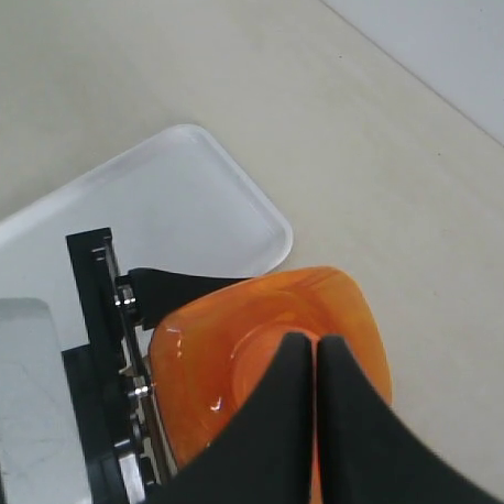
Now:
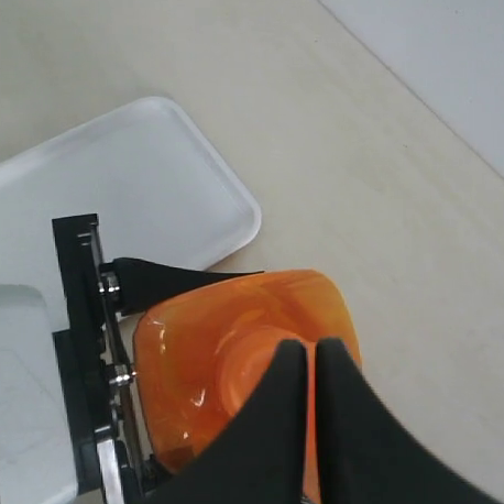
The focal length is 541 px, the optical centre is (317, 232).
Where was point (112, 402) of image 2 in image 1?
[133, 416]
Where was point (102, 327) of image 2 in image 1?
[122, 341]
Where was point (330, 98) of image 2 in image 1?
[353, 106]
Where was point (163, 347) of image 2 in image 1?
[179, 354]
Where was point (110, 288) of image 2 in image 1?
[126, 301]
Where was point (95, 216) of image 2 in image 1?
[108, 230]
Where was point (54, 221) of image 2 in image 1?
[68, 238]
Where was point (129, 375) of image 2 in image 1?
[147, 387]
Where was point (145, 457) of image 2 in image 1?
[173, 473]
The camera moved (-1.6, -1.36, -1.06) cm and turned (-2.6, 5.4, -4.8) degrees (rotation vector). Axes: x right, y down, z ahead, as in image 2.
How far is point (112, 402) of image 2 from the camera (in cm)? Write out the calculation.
Same point in image 1: (133, 416)
Lens distortion: small
With the camera's turn undone = (133, 416) rotated by (2.6, -5.4, 4.8) degrees = (63, 377)
Parallax in x = 63 − 112 = -49 px
Pixels from centre = 63 − 317 = -254 px
Depth = (focal length × move right − pixels from centre × move ahead) ÷ parallax = (541 × (-1.6) − (-254) × (-1.06)) ÷ (-49) = (-865.6 − 269.24) ÷ (-49) = -1134.84 ÷ (-49) = 23.2 cm
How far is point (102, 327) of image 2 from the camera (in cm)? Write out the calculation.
Same point in image 1: (122, 341)
Lens distortion: small
With the camera's turn undone = (122, 341) rotated by (2.6, -5.4, 4.8) degrees = (56, 300)
Parallax in x = 56 − 102 = -46 px
Pixels from centre = 56 − 317 = -261 px
Depth = (focal length × move right − pixels from centre × move ahead) ÷ parallax = (541 × (-1.6) − (-261) × (-1.06)) ÷ (-46) = (-865.6 − 276.66) ÷ (-46) = -1142.26 ÷ (-46) = 24.8 cm
